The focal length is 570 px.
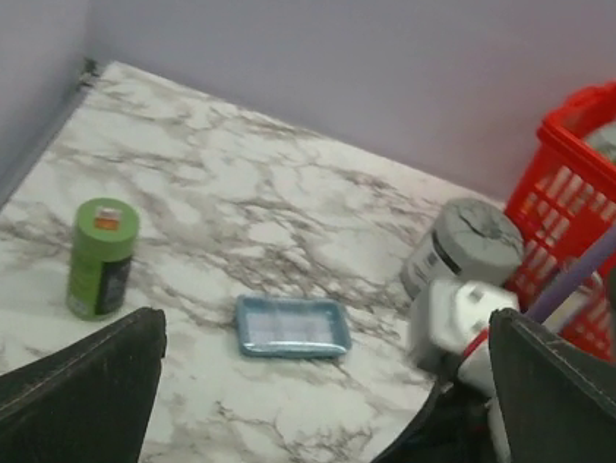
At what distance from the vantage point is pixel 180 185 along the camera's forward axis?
0.696 m

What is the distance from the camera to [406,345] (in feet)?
2.072

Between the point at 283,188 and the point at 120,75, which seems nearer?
the point at 283,188

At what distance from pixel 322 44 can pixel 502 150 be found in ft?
1.079

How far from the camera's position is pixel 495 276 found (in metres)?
0.621

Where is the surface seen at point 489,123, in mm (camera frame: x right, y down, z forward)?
(280, -166, 868)

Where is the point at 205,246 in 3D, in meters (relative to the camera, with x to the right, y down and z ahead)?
(-0.111, 0.017, 0.637)

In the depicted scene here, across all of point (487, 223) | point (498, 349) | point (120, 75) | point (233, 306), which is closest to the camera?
point (498, 349)

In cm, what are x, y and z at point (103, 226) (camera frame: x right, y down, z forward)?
(-16.2, -0.4, 46.9)

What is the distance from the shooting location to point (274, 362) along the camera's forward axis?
55.9 cm

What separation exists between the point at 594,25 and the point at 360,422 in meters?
0.615

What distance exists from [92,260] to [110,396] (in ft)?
1.246

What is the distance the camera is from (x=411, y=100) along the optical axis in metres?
0.853

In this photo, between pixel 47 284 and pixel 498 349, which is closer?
pixel 498 349

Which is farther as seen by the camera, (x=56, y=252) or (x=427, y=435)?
(x=56, y=252)

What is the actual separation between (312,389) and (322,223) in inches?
9.66

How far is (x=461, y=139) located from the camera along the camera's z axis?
2.916 feet

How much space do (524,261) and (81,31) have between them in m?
0.657

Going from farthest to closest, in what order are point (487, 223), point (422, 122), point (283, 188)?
point (422, 122) → point (283, 188) → point (487, 223)

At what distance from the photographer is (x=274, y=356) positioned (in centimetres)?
56.0

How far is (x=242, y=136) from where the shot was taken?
2.654 ft

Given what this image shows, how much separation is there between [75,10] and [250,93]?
25.0 centimetres

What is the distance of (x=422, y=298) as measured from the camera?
25.6 centimetres
